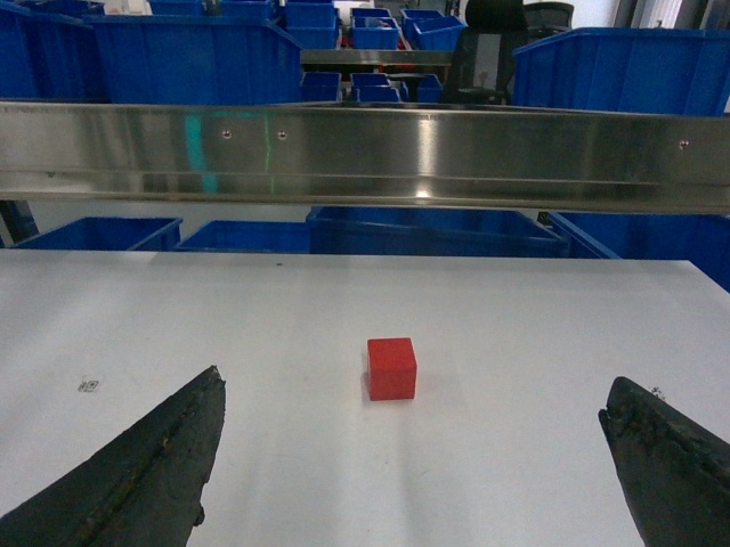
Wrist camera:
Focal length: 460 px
(1) Along the viewing direction, how far away is the white tabletop?
1: 93.6 centimeters 2: 43.5 centimeters
Solution: 2
(2) the magnetic block, width
1: 2.0 centimeters 2: 0.6 centimeters 3: 3.7 centimeters 4: 1.1 centimeters
Solution: 3
